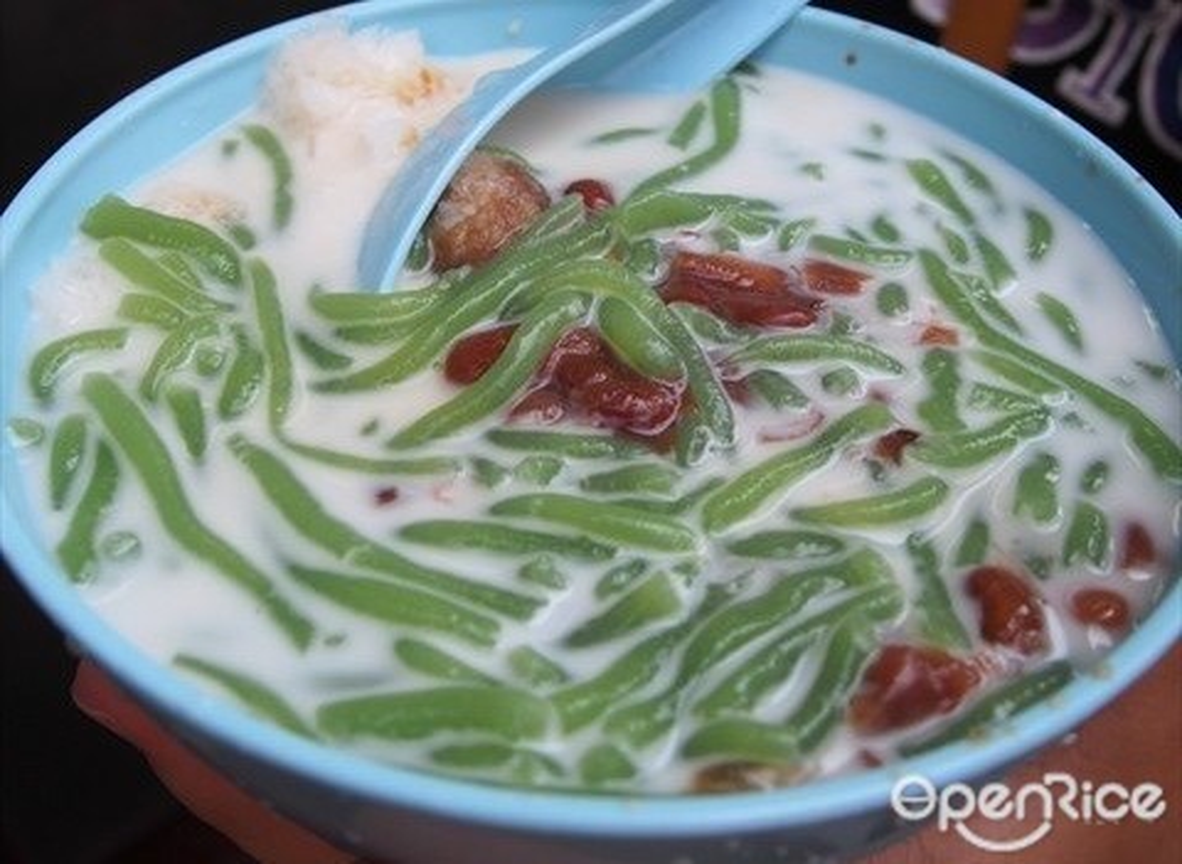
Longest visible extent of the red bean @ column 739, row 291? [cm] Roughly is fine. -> 2
